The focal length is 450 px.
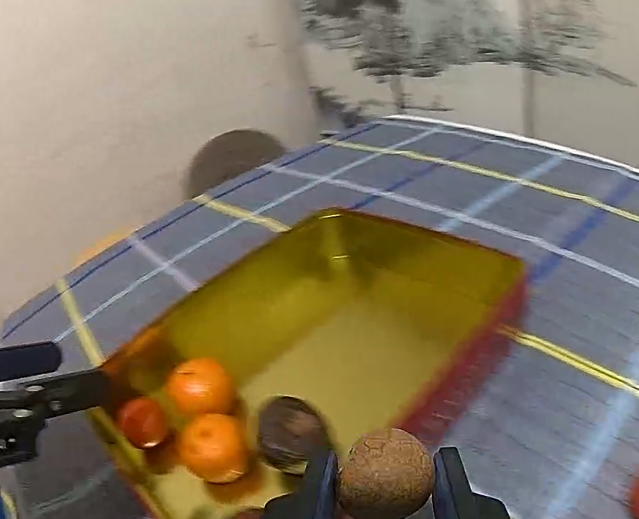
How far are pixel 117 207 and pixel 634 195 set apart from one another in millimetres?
1631

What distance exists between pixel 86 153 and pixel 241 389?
151.6cm

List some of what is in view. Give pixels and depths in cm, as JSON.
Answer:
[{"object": "round brown fruit", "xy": [386, 475], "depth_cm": 9.7}, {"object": "gold tin", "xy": [422, 246], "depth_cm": 30.7}, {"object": "red fruit", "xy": [142, 420], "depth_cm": 23.8}]

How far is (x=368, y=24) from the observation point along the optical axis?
1378mm

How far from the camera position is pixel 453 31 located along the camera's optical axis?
45.02 inches

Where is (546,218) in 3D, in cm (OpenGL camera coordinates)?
(20.6, 4.4, -37.2)

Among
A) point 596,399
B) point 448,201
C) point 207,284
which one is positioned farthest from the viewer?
point 448,201

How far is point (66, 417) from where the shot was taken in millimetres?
291

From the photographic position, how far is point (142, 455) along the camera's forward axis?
24.5 cm

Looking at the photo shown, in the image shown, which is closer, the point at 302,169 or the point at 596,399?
the point at 596,399

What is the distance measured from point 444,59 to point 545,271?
1120 mm

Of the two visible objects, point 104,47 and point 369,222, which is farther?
point 104,47

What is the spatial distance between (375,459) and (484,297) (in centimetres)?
20.8

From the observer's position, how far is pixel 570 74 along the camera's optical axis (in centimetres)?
85.8

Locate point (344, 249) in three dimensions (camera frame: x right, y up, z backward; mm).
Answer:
(20, 8, -367)

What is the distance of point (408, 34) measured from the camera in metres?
1.276

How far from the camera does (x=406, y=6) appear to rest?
1.217m

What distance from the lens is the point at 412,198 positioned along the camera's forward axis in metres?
0.455
